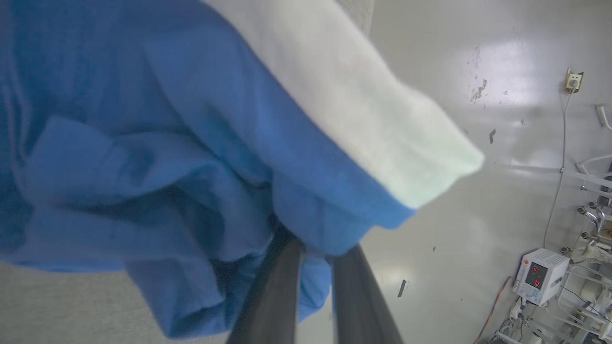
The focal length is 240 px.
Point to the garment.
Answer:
(167, 144)

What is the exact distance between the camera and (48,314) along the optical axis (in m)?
0.11

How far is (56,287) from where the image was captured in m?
0.11

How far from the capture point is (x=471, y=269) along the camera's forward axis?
0.85 m
